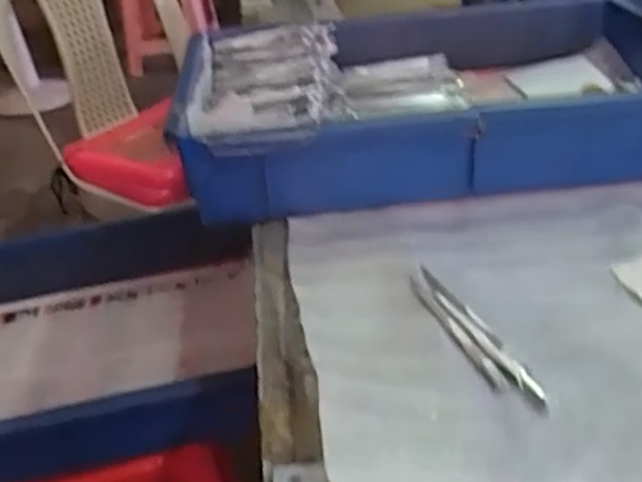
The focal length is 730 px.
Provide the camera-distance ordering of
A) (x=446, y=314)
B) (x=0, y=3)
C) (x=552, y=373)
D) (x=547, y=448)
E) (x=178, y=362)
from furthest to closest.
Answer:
(x=0, y=3)
(x=178, y=362)
(x=446, y=314)
(x=552, y=373)
(x=547, y=448)

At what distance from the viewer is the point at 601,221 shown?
0.490 m

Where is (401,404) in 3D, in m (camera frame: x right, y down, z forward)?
(0.039, 0.079, 0.351)

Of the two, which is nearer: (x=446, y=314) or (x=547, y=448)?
(x=547, y=448)

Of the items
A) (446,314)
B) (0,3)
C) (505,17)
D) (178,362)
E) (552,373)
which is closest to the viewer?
(552,373)

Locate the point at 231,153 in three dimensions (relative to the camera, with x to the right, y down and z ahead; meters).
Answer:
(-0.061, -0.059, 0.491)

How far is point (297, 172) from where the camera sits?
20.05 inches

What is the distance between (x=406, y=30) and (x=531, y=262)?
35.3cm

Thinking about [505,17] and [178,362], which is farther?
[505,17]

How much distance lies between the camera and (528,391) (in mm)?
357

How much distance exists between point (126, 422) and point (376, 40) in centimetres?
43.5

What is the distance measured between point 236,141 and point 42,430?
0.830 feet

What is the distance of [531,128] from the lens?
49.0cm

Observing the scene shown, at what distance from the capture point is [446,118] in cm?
48.9

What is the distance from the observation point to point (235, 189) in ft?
1.694

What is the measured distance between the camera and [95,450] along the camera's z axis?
0.559 m

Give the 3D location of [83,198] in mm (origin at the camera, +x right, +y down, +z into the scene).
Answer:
(-408, -74, 1254)

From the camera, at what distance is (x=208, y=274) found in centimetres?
78.7

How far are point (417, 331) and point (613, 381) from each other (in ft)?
0.346

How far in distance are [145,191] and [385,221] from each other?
28.65 inches

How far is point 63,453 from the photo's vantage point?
553mm

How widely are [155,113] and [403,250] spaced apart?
0.997 meters

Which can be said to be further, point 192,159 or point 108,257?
point 108,257
